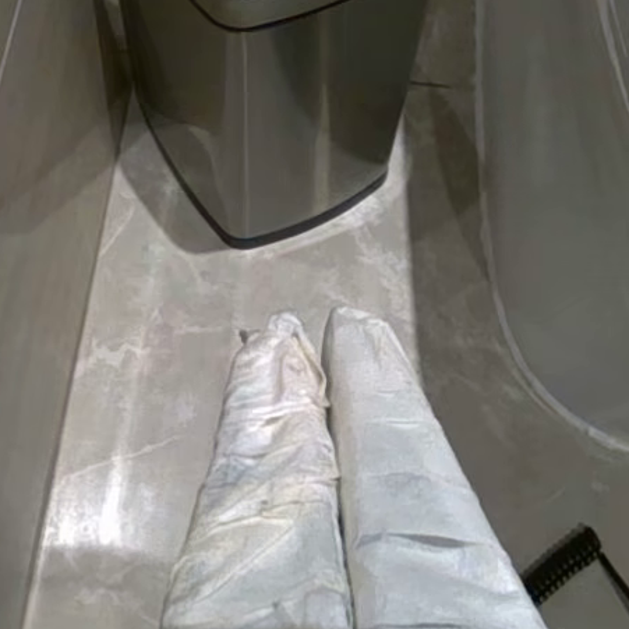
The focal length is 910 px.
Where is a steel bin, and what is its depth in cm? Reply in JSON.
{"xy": [271, 89], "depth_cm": 60.6}
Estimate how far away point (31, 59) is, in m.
0.59
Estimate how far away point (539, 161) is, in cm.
62.4
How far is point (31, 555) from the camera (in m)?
0.71
